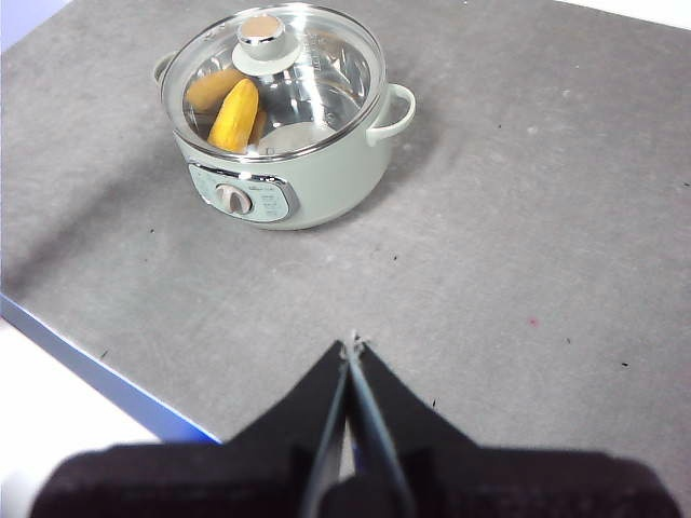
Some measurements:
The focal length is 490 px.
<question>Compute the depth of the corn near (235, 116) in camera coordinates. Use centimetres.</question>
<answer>Around 55.8 cm.</answer>
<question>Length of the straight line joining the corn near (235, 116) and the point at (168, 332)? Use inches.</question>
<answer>Around 10.0 in.</answer>
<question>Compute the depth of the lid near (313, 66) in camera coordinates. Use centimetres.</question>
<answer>Around 57.3 cm.</answer>
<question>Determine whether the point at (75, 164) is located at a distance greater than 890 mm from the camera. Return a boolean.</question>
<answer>False</answer>
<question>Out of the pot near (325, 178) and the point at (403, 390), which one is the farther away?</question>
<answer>The pot near (325, 178).</answer>
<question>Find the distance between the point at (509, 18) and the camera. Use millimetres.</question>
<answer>Around 735 mm.</answer>
